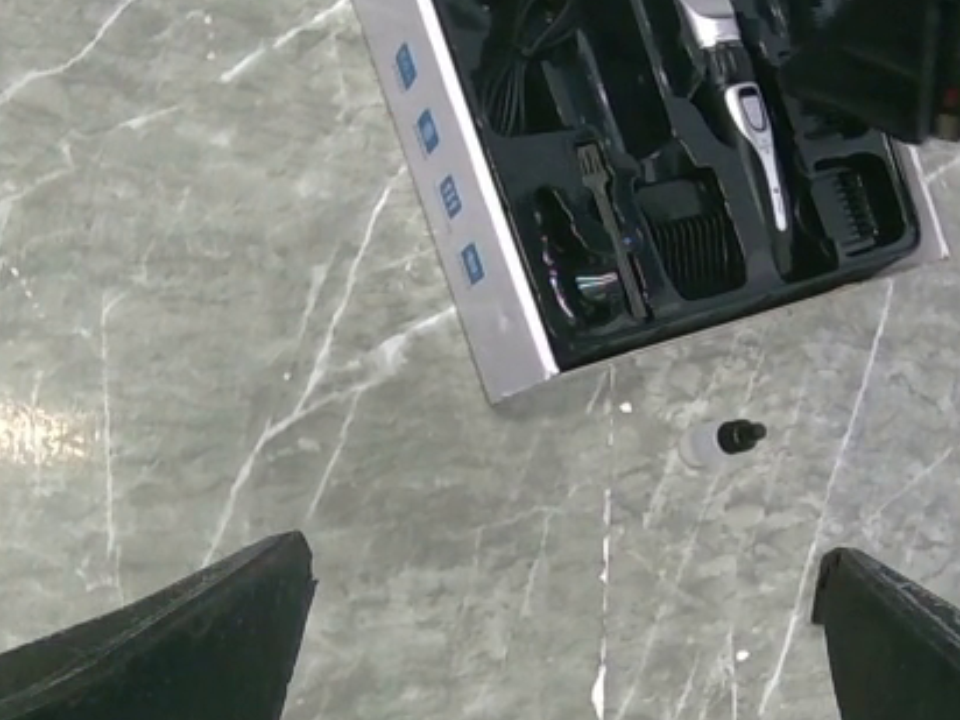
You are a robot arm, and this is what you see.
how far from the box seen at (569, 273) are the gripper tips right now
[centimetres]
25.8
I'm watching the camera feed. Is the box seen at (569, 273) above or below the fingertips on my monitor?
above
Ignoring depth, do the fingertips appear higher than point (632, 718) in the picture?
yes
